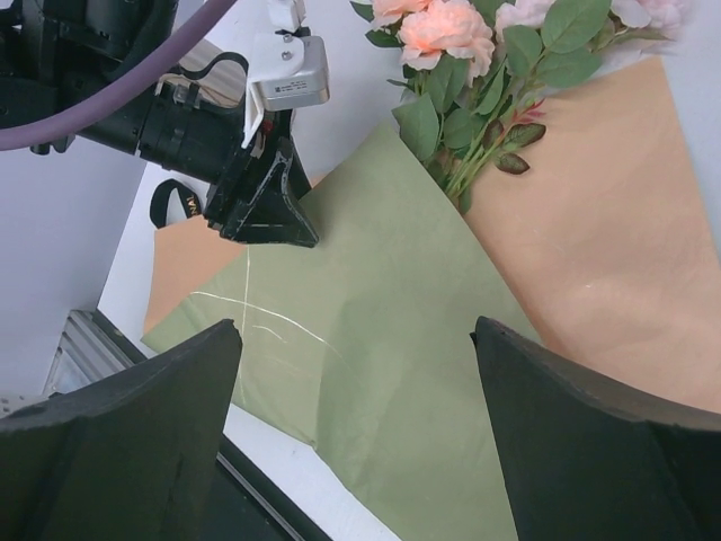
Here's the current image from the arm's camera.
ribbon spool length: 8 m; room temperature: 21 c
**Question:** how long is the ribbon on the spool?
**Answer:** the ribbon on the spool is 8 m long.

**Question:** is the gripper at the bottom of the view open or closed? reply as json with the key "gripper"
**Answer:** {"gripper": "open"}

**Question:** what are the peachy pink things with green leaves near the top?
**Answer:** flowers

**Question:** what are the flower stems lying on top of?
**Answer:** the wrapping paper

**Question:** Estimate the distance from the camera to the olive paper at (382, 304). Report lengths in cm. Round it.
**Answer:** 40

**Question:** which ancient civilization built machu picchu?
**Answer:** the inca

